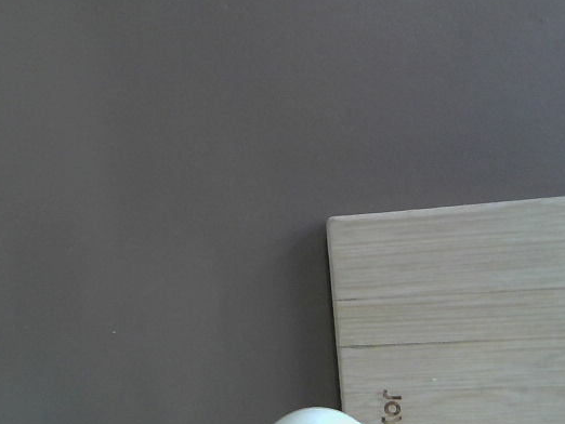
[request] How far are the surface at column 222, row 199 and the surface at column 529, row 2 from each other (cm)?
[reply] The distance is about 18.6 centimeters.
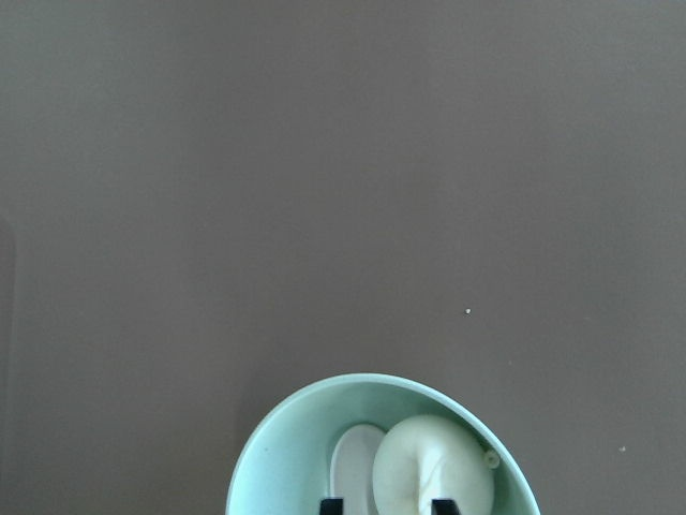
[request] How far are the surface at column 185, row 157 and the surface at column 15, row 196 from each other (cm)?
[reply] The distance is about 14.2 centimeters.
